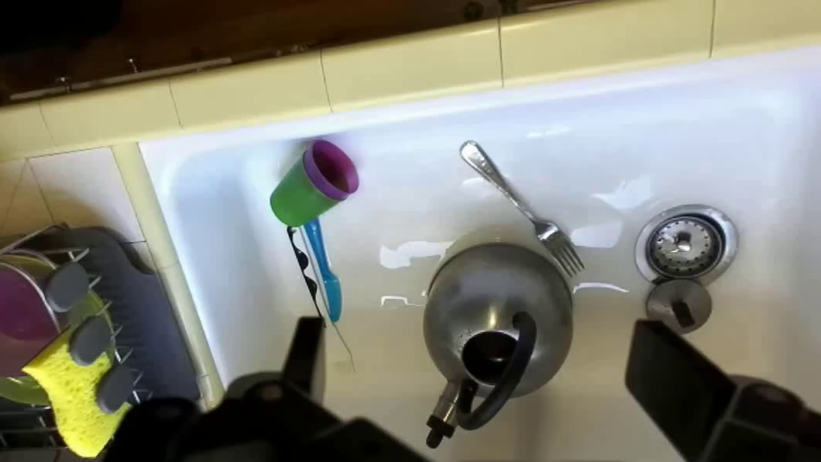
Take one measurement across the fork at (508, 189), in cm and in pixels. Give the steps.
Real size ≈ 21.8 cm
Endpoints: (466, 142), (581, 271)
Apparent size = √((581 − 466)² + (271 − 142)²) = 173 px
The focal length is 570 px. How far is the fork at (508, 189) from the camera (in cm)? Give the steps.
Distance from the camera = focal length × real size ÷ apparent size = 570 × 21.8 ÷ 173 = 71.8 cm
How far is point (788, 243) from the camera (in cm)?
64.3
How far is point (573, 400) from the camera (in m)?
0.808
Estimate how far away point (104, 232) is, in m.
0.642
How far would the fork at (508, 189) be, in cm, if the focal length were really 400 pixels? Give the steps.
Distance from the camera = focal length × real size ÷ apparent size = 400 × 21.8 ÷ 173 = 50.4 cm
